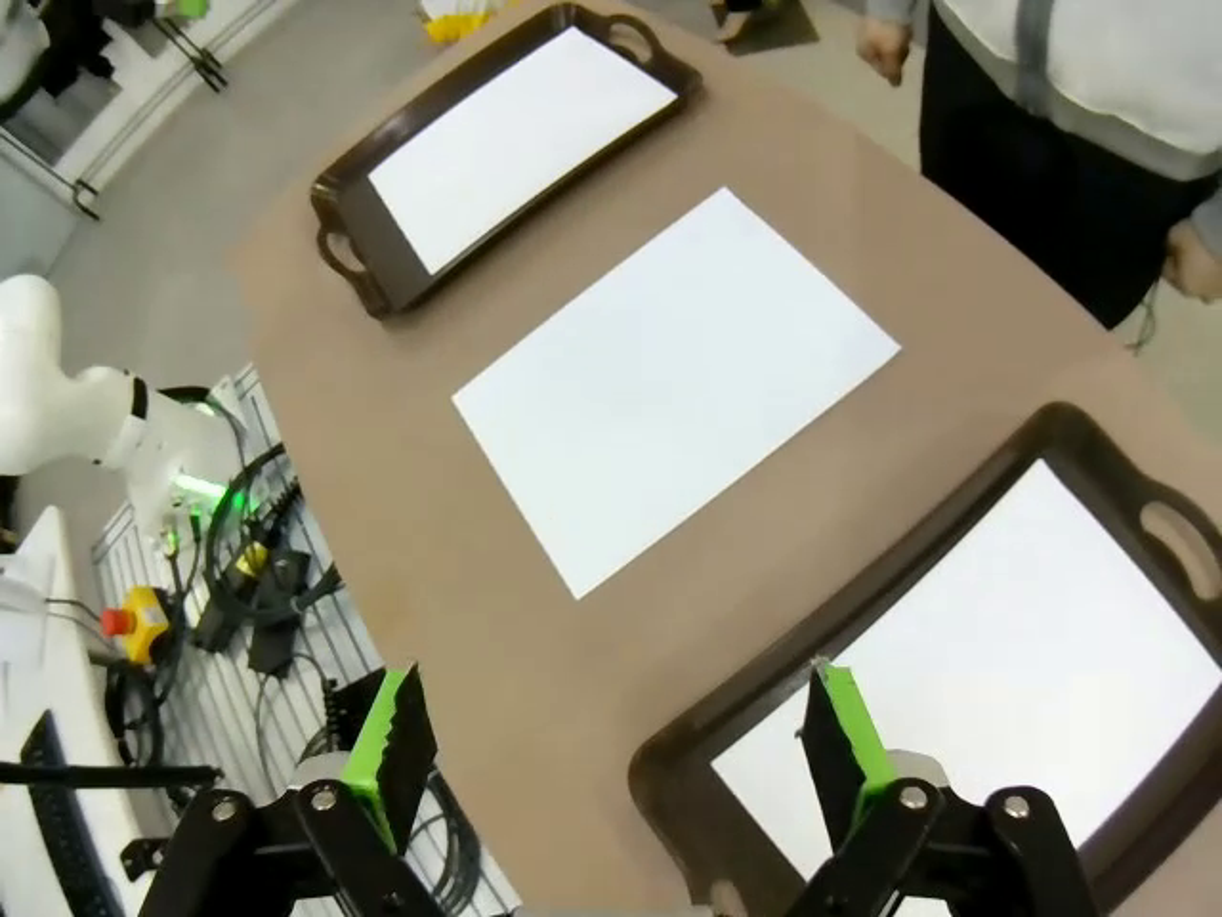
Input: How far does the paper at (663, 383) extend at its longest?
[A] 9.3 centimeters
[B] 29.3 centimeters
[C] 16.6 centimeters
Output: [B]
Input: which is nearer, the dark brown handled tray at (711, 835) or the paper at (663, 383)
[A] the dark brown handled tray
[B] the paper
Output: [A]
